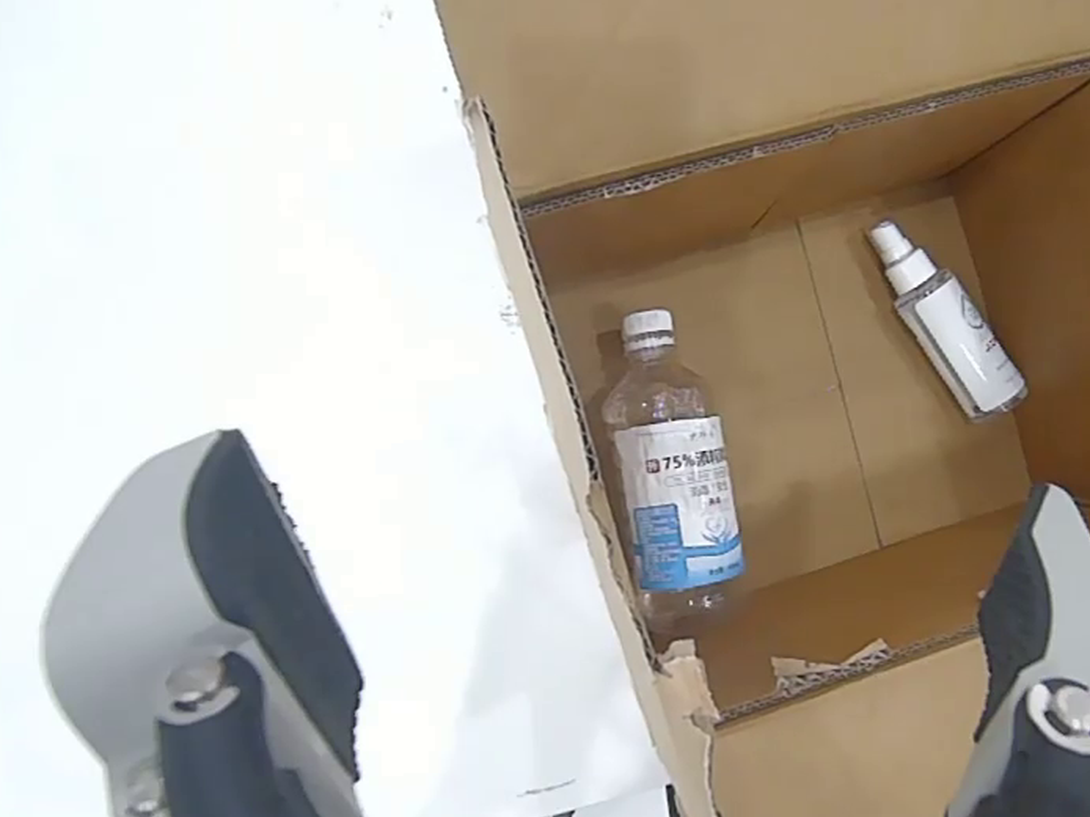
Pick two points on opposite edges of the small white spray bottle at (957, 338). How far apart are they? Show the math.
Physical span ≈ 14.1 cm
Endpoints: (880, 223), (1005, 411)
Span in the image = sqrt((1005 - 880)^2 + (411 - 223)^2) = 226 px
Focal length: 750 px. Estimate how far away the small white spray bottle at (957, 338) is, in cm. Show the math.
Depth = focal length * physical span / span in the image = 750 * 14.1 / 226 = 46.8 cm
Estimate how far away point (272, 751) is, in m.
0.08
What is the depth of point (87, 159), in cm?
42.3
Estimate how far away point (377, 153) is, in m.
0.45
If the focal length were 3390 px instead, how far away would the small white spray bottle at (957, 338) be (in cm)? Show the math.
Depth = focal length * physical span / span in the image = 3390 * 14.1 / 226 = 211.5 cm
